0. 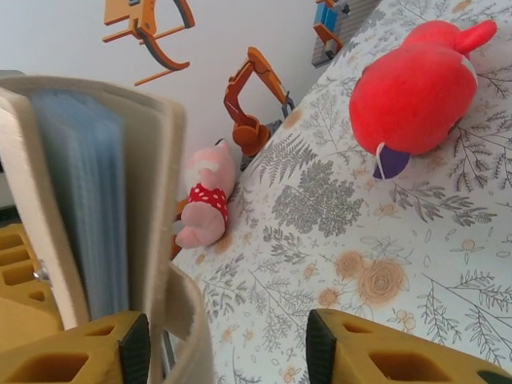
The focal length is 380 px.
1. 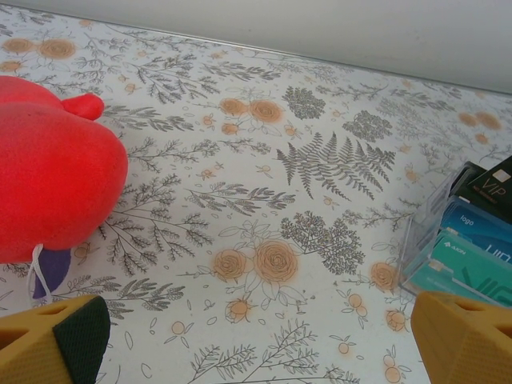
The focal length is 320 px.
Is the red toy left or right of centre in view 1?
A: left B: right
A
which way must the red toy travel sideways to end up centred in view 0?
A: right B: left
B
